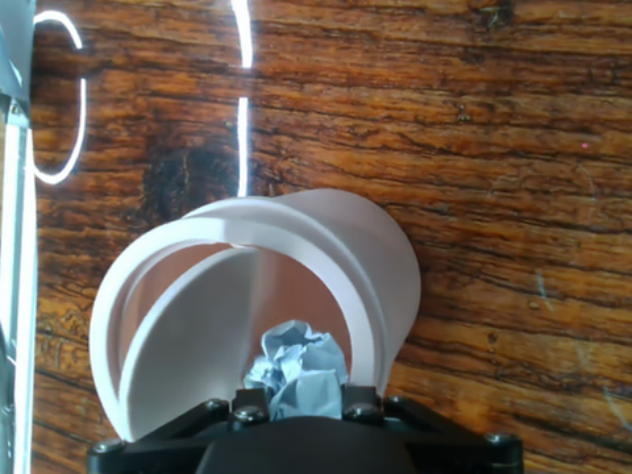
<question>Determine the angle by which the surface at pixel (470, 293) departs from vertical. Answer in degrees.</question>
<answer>approximately 90°</answer>
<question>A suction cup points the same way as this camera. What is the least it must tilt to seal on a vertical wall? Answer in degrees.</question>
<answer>approximately 69°</answer>
